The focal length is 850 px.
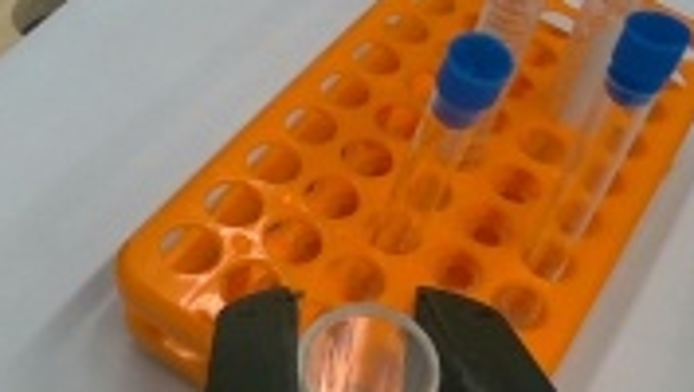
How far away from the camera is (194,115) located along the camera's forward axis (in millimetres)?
355

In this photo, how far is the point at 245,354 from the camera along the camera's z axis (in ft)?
0.29

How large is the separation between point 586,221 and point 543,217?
13 mm

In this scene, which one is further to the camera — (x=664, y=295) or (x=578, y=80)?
(x=664, y=295)

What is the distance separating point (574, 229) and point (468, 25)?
0.388ft

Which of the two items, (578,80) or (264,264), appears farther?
(578,80)

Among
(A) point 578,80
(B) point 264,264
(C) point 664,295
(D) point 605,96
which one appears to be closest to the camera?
(D) point 605,96

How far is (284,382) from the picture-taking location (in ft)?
0.27

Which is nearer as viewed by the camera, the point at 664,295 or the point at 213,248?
the point at 213,248

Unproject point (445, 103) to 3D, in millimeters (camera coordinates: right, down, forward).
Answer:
(23, -21, 212)

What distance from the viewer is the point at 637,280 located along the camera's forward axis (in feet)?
1.11

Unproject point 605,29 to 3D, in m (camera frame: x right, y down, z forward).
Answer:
(0.082, -0.052, 0.288)

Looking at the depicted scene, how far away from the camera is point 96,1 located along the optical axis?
0.39 metres

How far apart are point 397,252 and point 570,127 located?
91 mm

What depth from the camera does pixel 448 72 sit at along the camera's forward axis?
0.20 metres

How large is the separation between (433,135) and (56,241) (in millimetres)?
154

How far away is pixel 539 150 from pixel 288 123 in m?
0.09

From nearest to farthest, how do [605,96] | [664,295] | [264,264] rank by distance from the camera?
[605,96] < [264,264] < [664,295]

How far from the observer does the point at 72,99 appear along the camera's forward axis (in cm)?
35.1

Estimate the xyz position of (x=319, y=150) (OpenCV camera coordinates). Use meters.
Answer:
(-0.010, -0.014, 0.286)

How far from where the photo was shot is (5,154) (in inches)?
12.83

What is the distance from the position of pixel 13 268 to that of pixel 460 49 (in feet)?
0.58

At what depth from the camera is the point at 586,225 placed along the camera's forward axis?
0.857ft
